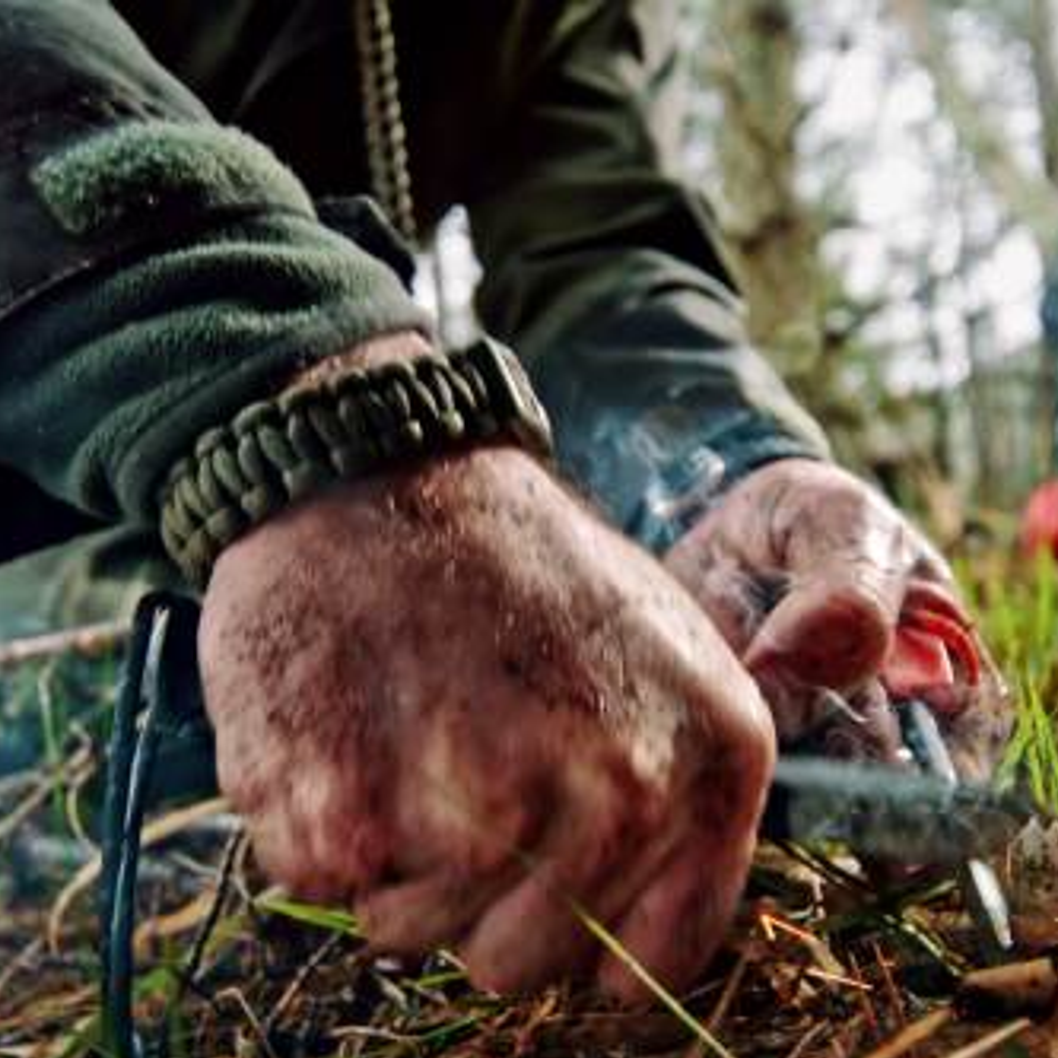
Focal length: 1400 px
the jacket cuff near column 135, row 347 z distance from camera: 28.3 centimeters
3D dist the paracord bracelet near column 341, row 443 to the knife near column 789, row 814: 11.5 centimeters
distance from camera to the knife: 28.0 centimeters
